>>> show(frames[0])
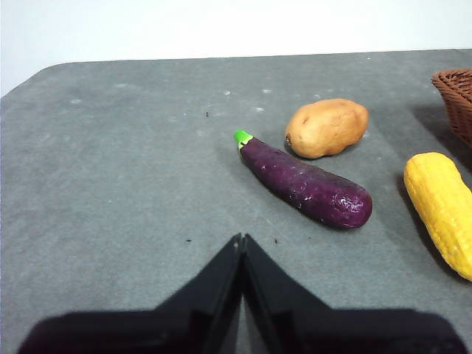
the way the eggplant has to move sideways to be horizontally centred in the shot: left.
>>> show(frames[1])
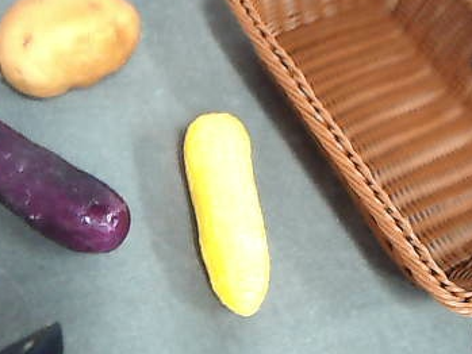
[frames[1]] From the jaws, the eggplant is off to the left as seen in the photo.
